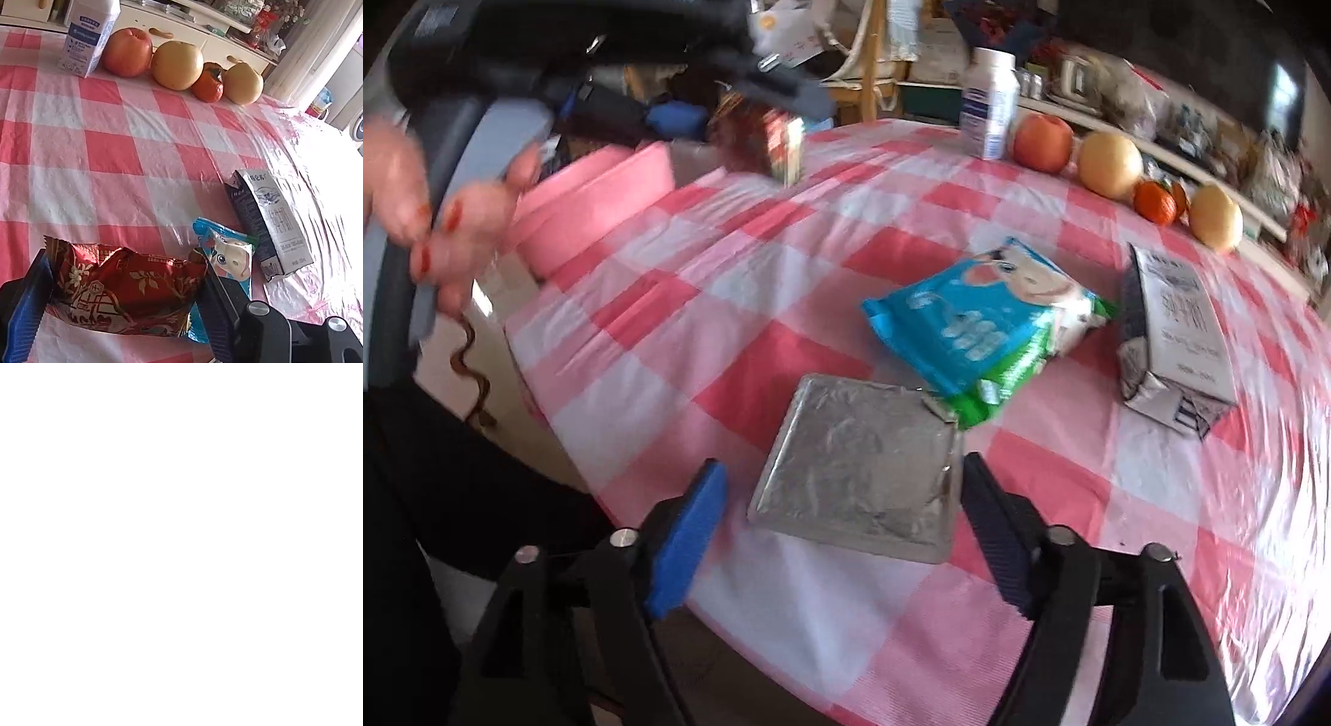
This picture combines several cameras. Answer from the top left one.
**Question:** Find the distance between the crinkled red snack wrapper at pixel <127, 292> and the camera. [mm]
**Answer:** 93 mm

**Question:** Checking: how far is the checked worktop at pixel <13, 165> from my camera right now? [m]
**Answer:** 0.205 m

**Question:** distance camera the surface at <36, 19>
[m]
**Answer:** 1.056 m

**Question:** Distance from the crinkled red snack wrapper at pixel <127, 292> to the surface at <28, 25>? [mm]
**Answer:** 1437 mm

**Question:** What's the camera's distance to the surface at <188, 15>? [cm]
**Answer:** 137.5 cm

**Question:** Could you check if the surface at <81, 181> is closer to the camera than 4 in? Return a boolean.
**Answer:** false

